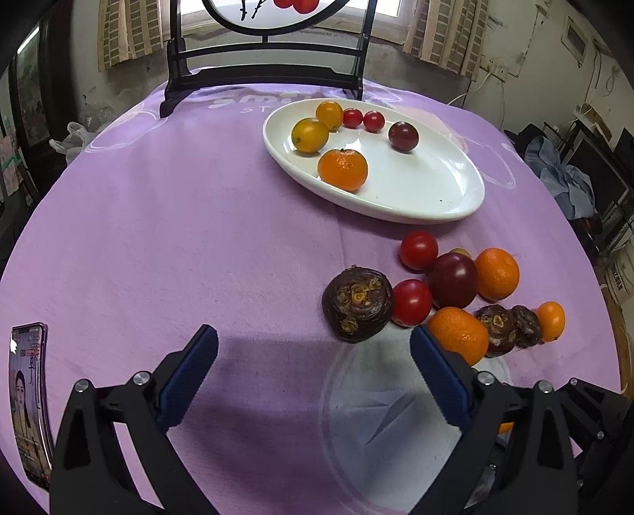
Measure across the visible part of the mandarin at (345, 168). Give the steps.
Physical size ≈ 4.3 cm
Edges: (319, 158), (367, 177)
Size in the image = sqrt((367 - 319)^2 + (177 - 158)^2) = 52 px
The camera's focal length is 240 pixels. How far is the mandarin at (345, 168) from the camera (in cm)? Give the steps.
Distance = focal length * physical size / size in the image = 240 * 4.3 / 52 = 19.8 cm
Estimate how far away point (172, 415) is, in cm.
6.1
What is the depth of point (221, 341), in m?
0.135
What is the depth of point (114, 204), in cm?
18.2
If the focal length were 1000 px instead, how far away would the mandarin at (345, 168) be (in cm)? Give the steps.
Distance = focal length * physical size / size in the image = 1000 * 4.3 / 52 = 82.7 cm
